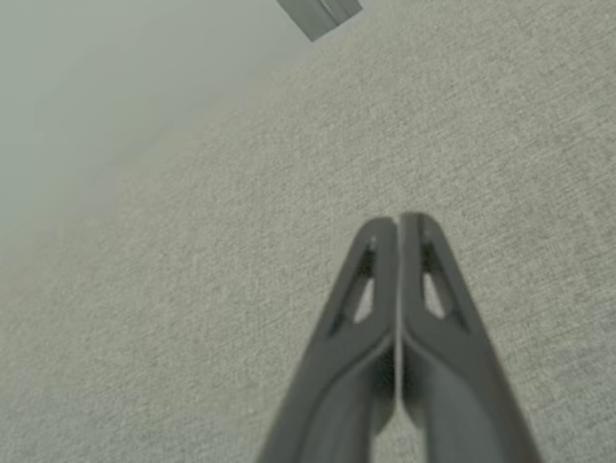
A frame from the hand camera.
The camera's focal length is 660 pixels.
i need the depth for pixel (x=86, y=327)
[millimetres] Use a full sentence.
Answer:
The distance from the camera to pixel (x=86, y=327) is 376 mm.
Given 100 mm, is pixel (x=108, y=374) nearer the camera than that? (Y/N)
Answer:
N
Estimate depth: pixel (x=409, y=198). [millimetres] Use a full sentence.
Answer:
From where the picture was taken, pixel (x=409, y=198) is about 266 mm away.
